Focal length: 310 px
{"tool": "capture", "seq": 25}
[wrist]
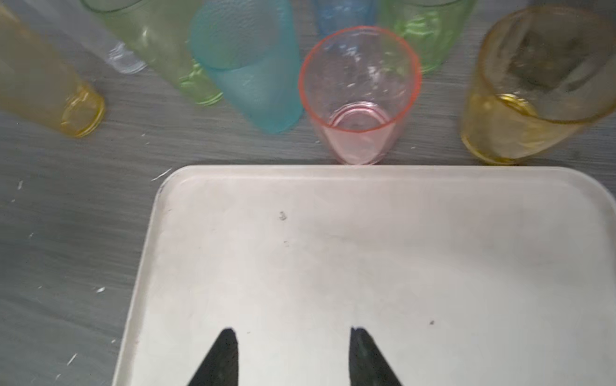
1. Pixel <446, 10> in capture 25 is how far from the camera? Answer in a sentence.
Pixel <446, 10> in capture 25 has a depth from the camera of 22.1 centimeters.
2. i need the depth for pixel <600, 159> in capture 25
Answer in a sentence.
Pixel <600, 159> in capture 25 lies at roughly 25.6 centimeters from the camera.
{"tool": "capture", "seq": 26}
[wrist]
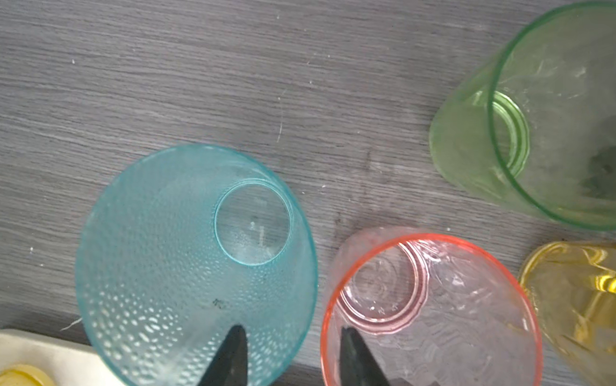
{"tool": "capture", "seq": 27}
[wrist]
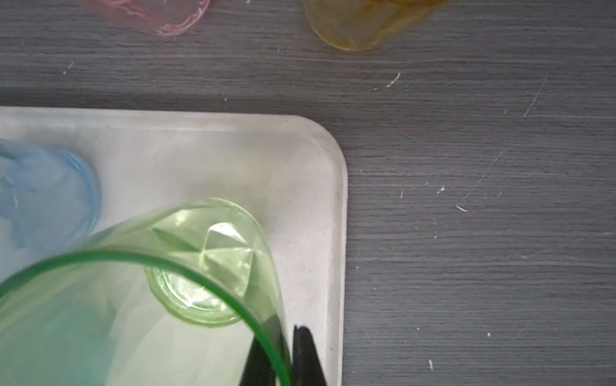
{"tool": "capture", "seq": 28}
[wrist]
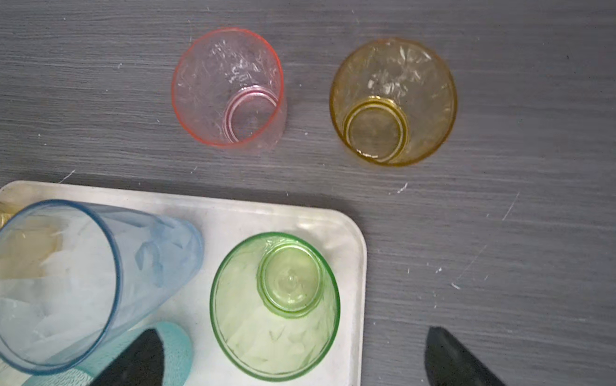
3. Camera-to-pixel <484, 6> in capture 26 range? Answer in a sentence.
From the lens, pixel <484, 6> in capture 26 is about 20.7 centimeters away.
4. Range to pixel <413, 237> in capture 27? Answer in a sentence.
The estimated depth of pixel <413, 237> in capture 27 from the camera is 20.9 centimeters.
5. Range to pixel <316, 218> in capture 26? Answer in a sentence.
Pixel <316, 218> in capture 26 lies at roughly 21.4 centimeters from the camera.
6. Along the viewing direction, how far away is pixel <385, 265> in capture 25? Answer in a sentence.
In camera coordinates, pixel <385, 265> in capture 25 has a depth of 26.6 centimeters.
